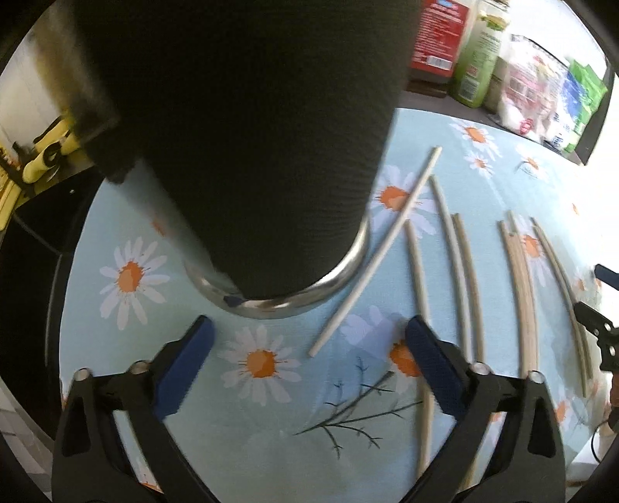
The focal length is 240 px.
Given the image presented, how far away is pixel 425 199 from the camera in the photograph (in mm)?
150

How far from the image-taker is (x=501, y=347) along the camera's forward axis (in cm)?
10.4

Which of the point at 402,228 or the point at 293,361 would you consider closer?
the point at 293,361

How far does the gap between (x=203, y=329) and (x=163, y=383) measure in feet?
0.133

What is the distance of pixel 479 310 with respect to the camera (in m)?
0.115

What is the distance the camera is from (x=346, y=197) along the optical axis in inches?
2.75

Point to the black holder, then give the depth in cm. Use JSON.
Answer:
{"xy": [240, 147], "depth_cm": 4.0}

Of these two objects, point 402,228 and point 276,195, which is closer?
point 276,195

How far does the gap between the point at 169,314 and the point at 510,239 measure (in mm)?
243

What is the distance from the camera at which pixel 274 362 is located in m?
0.107

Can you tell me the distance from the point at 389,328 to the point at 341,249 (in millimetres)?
50

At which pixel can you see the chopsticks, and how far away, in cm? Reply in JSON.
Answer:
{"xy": [457, 248], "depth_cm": 13.4}

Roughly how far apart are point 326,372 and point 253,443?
0.177 ft

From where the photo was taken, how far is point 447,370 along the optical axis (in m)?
0.069

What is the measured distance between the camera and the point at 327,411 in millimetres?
96

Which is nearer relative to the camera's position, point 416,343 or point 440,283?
point 416,343

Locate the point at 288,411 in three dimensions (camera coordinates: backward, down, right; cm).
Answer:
(-9.6, 7.7, -1.0)

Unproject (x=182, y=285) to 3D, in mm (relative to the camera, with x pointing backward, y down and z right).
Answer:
(-123, 20, -73)

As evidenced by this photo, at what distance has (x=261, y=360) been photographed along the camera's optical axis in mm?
107
